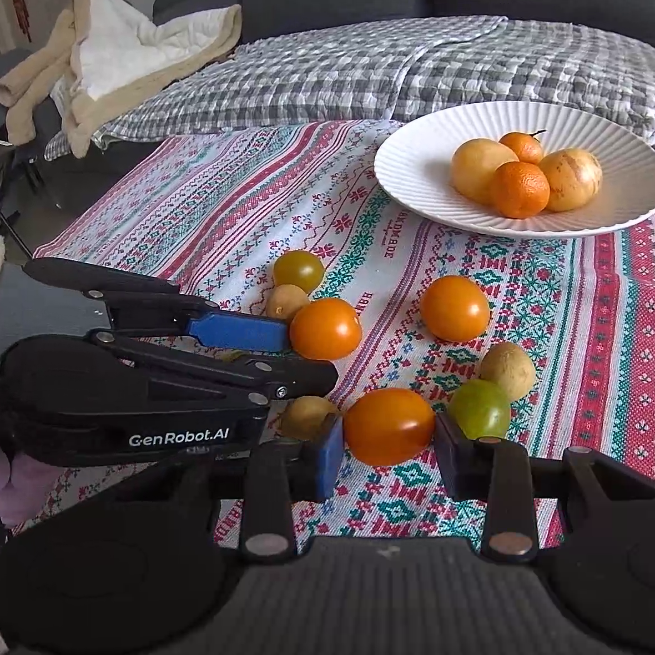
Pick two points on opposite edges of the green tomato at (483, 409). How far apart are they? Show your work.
Actual size ≈ 2.5 cm
Edge pixels: (447, 409), (510, 409)
Apparent size = 510 - 447 = 63 px
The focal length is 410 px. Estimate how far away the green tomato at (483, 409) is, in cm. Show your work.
Distance from the camera = focal length * actual size / apparent size = 410 * 2.5 / 63 = 16.3 cm
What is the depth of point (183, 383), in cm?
11.4
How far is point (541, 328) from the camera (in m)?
0.207
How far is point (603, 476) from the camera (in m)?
0.078
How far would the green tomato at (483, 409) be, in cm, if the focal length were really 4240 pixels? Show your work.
Distance from the camera = focal length * actual size / apparent size = 4240 * 2.5 / 63 = 168.3 cm
